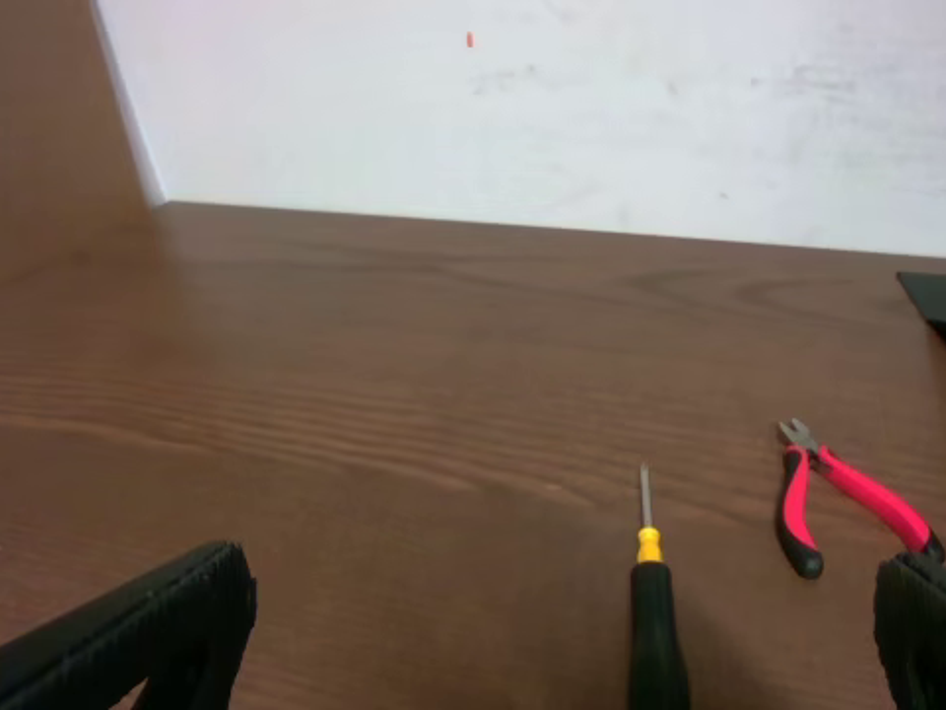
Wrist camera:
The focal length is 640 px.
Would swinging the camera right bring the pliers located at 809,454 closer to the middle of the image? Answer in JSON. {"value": "yes"}
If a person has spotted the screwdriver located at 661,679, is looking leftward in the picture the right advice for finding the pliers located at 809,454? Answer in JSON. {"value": "no"}
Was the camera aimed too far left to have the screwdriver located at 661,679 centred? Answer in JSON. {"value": "yes"}
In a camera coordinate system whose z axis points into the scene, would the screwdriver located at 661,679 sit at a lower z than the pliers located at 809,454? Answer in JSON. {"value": "yes"}
